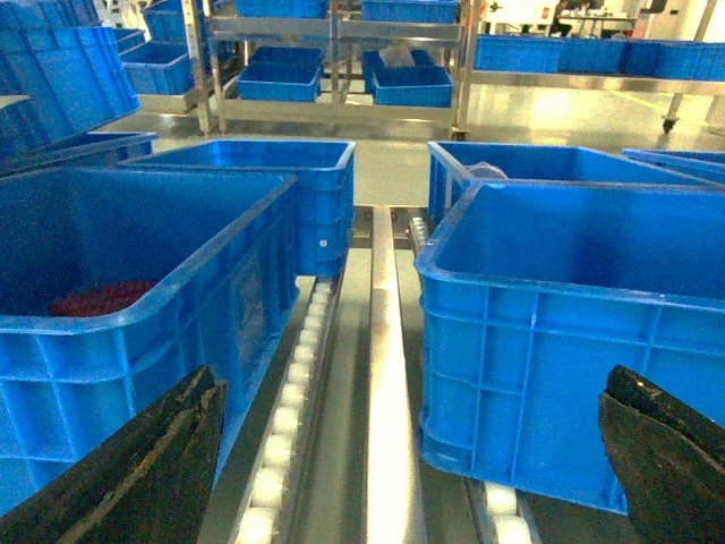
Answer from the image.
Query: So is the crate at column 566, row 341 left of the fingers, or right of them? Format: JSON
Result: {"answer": "right"}
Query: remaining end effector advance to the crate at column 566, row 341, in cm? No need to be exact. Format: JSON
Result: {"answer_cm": 14}
